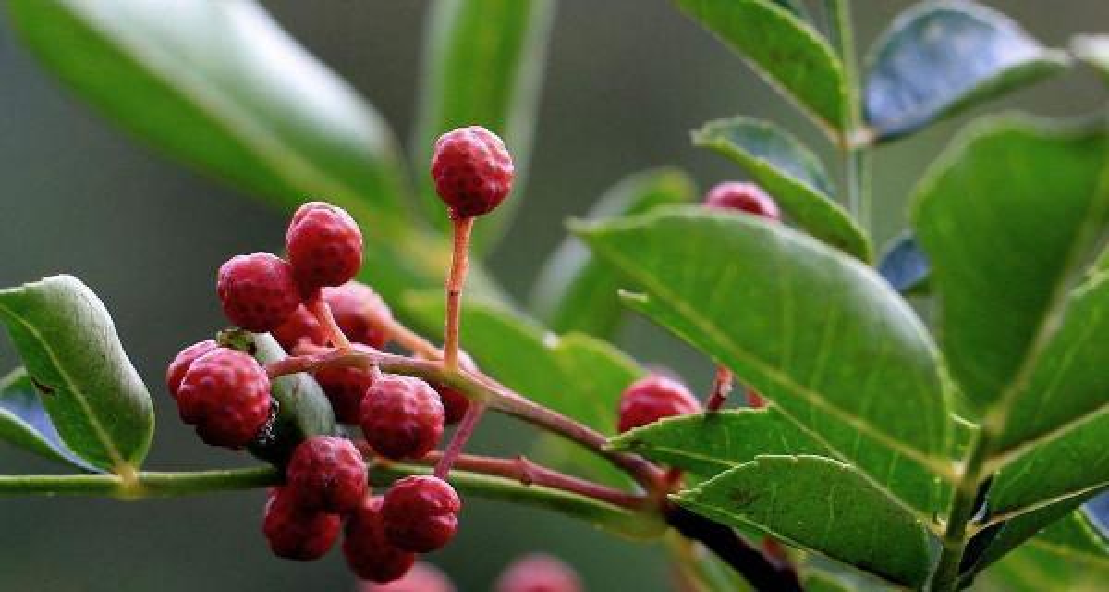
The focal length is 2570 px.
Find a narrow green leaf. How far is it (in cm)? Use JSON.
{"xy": [786, 178], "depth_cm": 13.7}
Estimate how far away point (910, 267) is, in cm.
15.2
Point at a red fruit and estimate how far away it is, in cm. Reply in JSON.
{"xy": [224, 398], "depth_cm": 12.7}
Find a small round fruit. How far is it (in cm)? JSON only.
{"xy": [257, 291], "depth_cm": 13.1}
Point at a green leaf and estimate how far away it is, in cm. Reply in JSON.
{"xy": [795, 333], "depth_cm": 11.1}
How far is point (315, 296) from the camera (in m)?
0.13
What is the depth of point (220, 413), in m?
0.13
